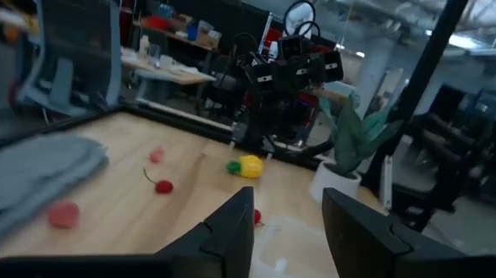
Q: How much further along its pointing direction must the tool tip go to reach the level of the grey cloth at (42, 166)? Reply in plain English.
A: 257 mm from the fingertips.
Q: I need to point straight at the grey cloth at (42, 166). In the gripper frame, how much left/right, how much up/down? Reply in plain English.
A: It's 323 mm left and 91 mm down in the gripper's frame.
